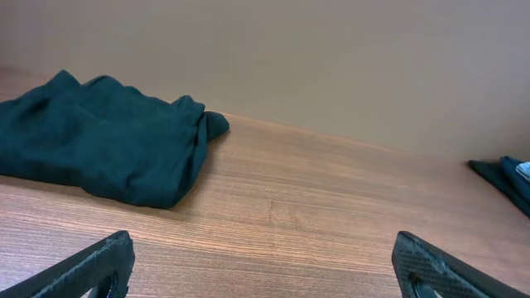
Question: Report the distance the garment at pixel (94, 136) lies ahead of the fingertips along the gripper's heading. Report lengths in millimetres.
Answer: 248

Question: how much to nudge the hand left or right for the garment at pixel (94, 136)
Report lengths in millimetres. Positive means right.
Answer: -222

